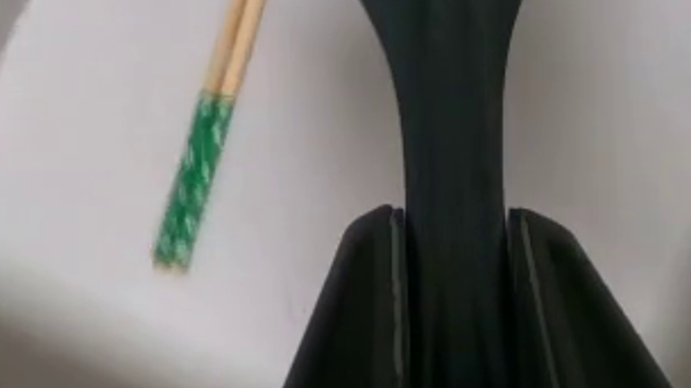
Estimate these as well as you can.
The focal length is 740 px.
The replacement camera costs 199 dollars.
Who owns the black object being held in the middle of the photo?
The photo doesn't show who owns it, so I can't tell.
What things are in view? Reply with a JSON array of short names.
["wooden chopsticks with a green patterned end", "black object held by the gripper", "black gripper fingers", "white surface"]
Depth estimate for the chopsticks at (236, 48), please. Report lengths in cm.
32.5
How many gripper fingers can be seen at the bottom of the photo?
Two gripper fingers can be seen.
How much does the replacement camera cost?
The replacement camera costs 199 dollars.
